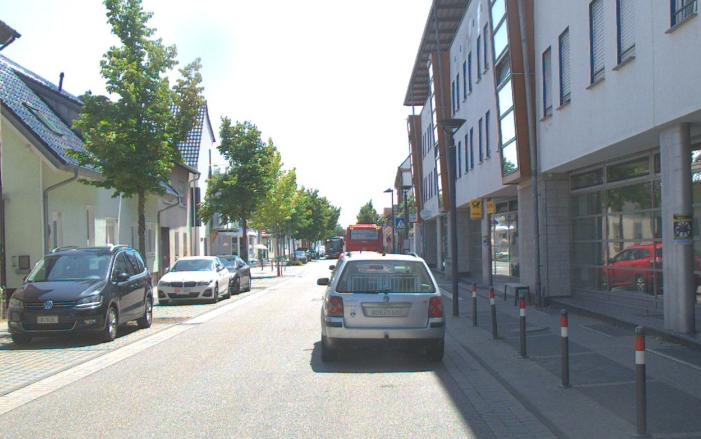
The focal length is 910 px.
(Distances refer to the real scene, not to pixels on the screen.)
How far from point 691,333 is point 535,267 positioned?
10.4 metres

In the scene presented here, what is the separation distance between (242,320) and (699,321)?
10694 mm

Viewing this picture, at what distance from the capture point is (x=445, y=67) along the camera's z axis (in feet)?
137

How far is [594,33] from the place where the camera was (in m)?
16.7

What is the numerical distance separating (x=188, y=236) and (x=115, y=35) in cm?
3134

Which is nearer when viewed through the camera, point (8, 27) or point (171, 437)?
point (171, 437)

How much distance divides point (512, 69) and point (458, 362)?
37.1 ft

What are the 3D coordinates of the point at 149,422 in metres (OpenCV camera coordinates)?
(-1.84, 1.77, 8.31)

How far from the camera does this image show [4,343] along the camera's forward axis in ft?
56.2

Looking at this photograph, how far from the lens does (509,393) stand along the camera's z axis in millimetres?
9488

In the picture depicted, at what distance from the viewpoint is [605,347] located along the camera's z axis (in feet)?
41.2

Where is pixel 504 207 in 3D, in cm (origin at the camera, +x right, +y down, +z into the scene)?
(630, -49, 3680)

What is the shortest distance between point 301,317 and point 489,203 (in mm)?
13461

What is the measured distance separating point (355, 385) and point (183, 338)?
729 centimetres

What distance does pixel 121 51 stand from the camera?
882 inches

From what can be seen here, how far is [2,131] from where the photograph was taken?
87.6 feet

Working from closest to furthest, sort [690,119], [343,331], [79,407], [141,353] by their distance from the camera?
1. [79,407]
2. [343,331]
3. [690,119]
4. [141,353]

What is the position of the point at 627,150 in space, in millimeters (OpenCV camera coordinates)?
(5294, -1253, 17209)

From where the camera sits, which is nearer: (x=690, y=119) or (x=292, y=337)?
(x=690, y=119)

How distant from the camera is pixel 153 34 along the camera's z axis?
2182cm

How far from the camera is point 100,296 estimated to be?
54.3 feet

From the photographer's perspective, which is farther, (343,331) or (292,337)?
(292,337)

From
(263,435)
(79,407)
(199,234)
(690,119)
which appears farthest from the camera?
(199,234)
